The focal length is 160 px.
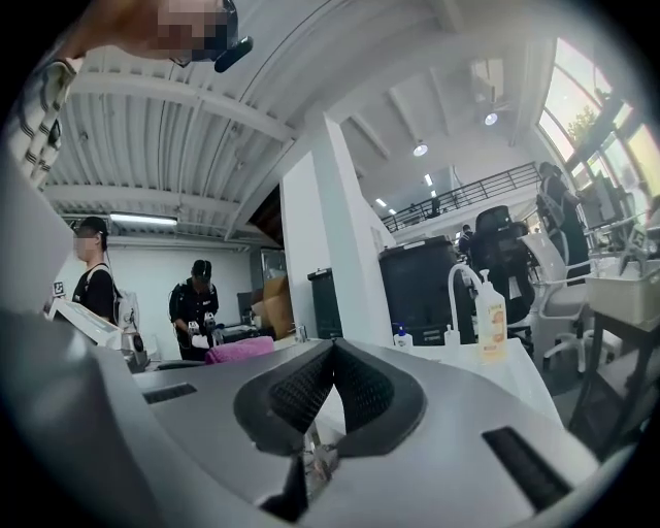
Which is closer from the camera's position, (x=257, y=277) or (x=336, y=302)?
(x=336, y=302)

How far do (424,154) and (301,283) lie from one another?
6.16 meters

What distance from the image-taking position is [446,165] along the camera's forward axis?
414.8cm

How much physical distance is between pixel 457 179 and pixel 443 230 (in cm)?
207.3

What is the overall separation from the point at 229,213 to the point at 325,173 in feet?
7.79

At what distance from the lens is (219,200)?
224.1 cm

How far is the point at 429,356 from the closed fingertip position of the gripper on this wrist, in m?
0.66

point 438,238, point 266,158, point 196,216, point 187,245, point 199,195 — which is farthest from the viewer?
point 187,245

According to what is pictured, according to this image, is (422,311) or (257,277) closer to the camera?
(422,311)

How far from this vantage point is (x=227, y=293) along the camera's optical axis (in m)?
3.28

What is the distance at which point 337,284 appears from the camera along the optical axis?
0.93 metres

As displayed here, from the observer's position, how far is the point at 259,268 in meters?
2.35

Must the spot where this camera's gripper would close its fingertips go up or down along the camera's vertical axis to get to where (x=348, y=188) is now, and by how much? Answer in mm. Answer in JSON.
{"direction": "up", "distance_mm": 531}

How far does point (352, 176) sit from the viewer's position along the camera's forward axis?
3.448ft

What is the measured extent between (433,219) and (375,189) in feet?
8.29

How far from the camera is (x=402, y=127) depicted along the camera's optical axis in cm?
380.1

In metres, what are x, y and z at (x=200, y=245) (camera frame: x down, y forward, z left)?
(-0.371, 2.920, 2.950)

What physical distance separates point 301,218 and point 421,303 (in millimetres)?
1574

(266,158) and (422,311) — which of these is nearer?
(422,311)

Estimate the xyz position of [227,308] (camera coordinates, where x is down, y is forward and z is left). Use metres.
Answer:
(1.094, 3.191, 2.429)

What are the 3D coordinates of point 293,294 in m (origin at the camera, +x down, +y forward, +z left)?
(0.343, 1.618, 0.400)

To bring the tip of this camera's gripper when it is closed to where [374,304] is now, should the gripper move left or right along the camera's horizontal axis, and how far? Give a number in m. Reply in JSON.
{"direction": "right", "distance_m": 0.250}

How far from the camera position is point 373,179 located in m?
5.50

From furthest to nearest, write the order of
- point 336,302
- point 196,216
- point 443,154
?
point 443,154
point 196,216
point 336,302

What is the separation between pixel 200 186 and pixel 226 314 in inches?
108.05

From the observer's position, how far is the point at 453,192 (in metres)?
4.28

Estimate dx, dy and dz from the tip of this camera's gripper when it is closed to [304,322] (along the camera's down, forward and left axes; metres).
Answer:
(0.576, 1.456, 0.267)
